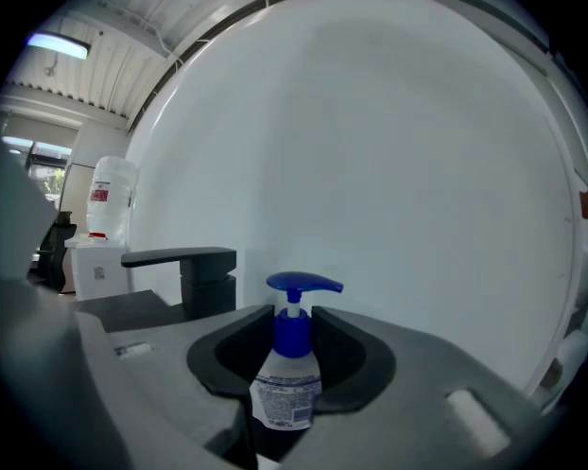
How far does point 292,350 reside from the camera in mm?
95

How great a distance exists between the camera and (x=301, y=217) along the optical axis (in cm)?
16.6

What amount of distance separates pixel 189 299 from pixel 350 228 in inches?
6.83

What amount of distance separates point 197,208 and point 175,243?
4.53 inches

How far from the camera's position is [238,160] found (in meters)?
0.21

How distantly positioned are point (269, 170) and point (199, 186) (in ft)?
0.54

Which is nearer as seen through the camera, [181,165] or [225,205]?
[225,205]

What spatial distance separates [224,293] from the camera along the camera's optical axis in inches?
4.94

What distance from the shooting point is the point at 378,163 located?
136mm

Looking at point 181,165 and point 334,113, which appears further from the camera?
point 181,165

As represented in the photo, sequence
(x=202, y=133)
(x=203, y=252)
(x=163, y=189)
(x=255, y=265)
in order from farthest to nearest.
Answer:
(x=163, y=189)
(x=202, y=133)
(x=255, y=265)
(x=203, y=252)

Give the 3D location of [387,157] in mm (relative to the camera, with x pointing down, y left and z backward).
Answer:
(-87, -104, -132)

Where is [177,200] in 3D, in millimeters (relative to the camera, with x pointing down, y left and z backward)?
(-84, 278, -280)

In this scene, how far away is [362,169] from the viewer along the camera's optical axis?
142 mm

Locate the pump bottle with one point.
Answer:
[287,391]

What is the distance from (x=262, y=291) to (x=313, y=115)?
253mm

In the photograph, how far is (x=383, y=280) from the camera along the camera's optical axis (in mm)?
131

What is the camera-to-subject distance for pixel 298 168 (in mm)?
171
